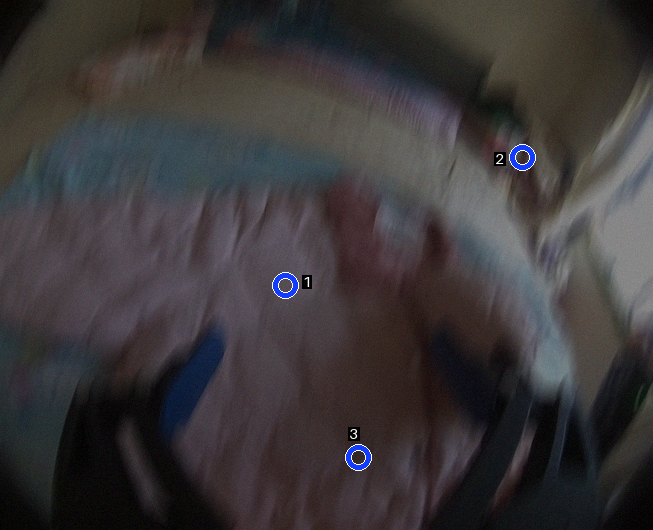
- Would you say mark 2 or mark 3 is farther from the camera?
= mark 2
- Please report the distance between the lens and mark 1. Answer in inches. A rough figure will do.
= 9
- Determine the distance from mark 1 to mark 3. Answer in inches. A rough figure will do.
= 7
